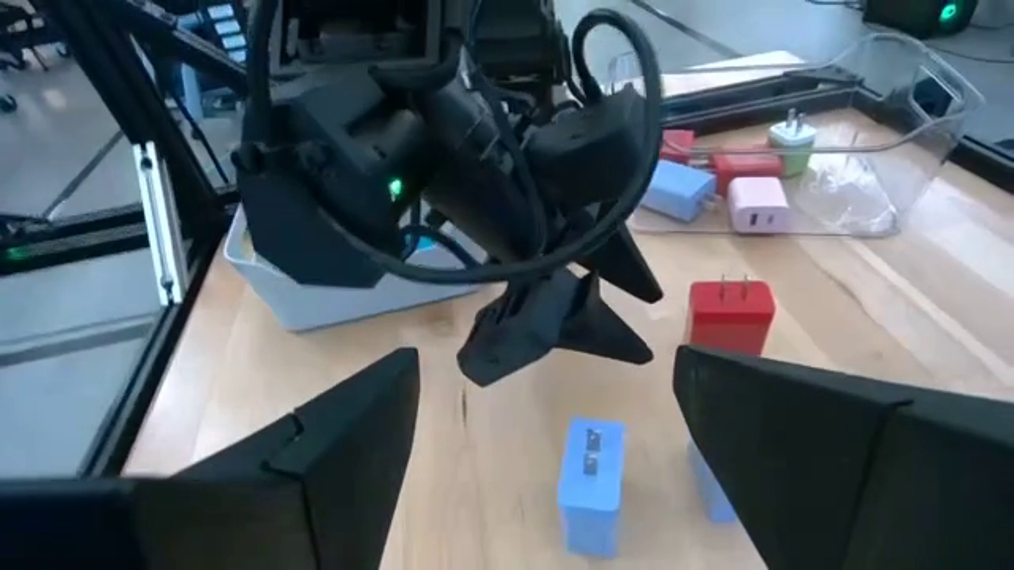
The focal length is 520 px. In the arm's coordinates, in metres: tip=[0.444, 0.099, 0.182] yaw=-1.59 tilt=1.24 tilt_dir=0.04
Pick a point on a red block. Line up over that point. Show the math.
Red block: pixel (729, 314)
Going straight down, the gripper lands: below the image
Gap right in the image ≈ 0.101 m
Gap up in the image ≈ 0.151 m
Image right, in the arm's axes = (cos(yaw), sin(yaw)) = (cos(-1.59), sin(-1.59)) = (-0.019, -1.000)
Image up, in the arm's axes = (-sin(yaw), cos(yaw)) = (1.000, -0.019)
Move = gap right × image right + gap up × image up = 0.101 × (-0.019, -1.000) + 0.151 × (1.000, -0.019) = (0.149, -0.104) m
New position = tip + move = (0.444, 0.099) + (0.149, -0.104) = (0.593, -0.005) m
Distance to move = √(0.149² + (-0.104)²) = 0.182 m
Lined up before moving (within 0.02 m)? 0.182 ≥ 0.02, so no
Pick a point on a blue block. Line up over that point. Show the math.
Blue block: pixel (591, 464)
Going straight down, the gripper lands: below the image
Gap right in the image ≈ 0.008 m
Gap up in the image ≈ 0.060 m
Image right, in the arm's axes = (cos(yaw), sin(yaw)) = (cos(-1.59), sin(-1.59)) = (-0.019, -1.000)
Image up, in the arm's axes = (-sin(yaw), cos(yaw)) = (1.000, -0.019)
Move = gap right × image right + gap up × image up = 0.008 × (-0.019, -1.000) + 0.060 × (1.000, -0.019) = (0.060, -0.009) m
New position = tip + move = (0.444, 0.099) + (0.060, -0.009) = (0.504, 0.090) m
Distance to move = √(0.060² + (-0.009)²) = 0.061 m
Lined up before moving (within 0.02 m)? 0.061 ≥ 0.02, so no
